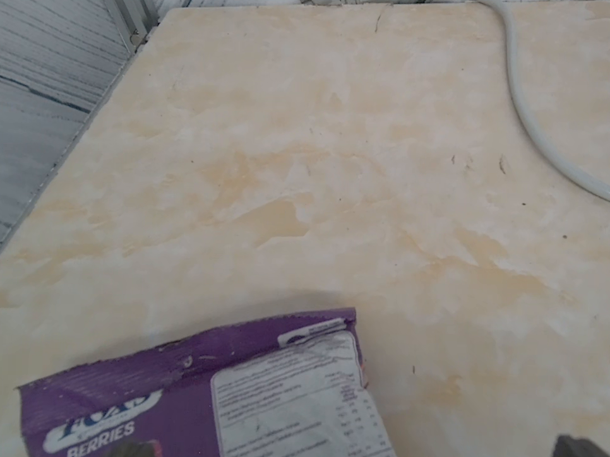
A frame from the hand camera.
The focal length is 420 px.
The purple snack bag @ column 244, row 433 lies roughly 60 millimetres from the fingertips.
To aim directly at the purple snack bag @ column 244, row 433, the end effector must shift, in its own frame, down.
